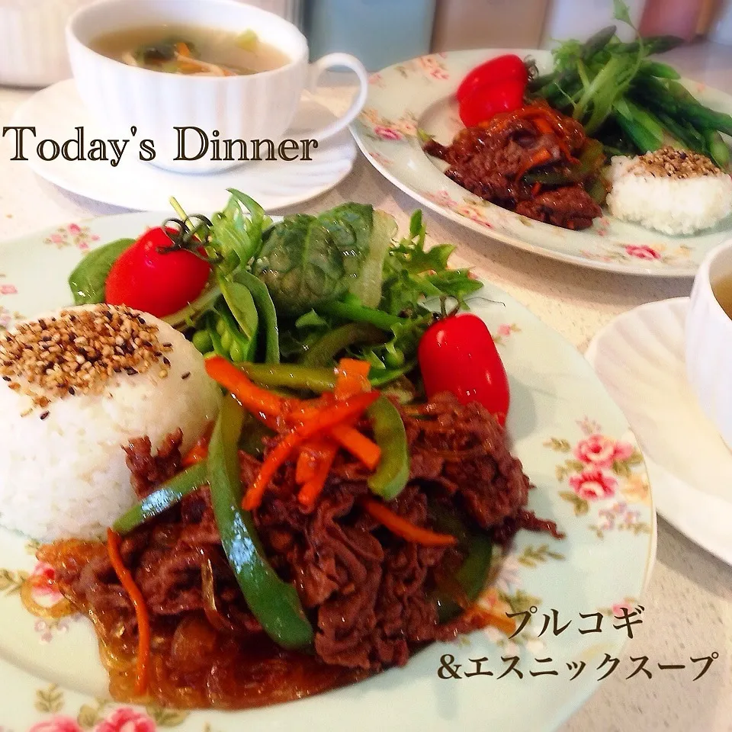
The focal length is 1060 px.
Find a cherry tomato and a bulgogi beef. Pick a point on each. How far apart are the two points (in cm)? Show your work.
Cherry tomato: pixel (464, 364), depth ≈ 36.0 cm
Bulgogi beef: pixel (306, 555), depth ≈ 30.0 cm
Gap across the image ≈ 7.4 cm
Depth gap = 36.0 - 30.0 = 6.0 cm
Straight-line distance = sqrt(gap across the image^2 + depth gap^2) = sqrt(7.4^2 + 6.0^2) = 9.5 cm
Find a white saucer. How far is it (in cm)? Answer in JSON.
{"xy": [162, 183], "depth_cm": 45.8}
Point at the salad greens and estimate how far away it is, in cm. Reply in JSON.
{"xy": [304, 284], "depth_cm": 37.7}
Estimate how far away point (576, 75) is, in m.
0.57
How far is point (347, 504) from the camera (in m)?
0.30
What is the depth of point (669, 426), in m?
0.37
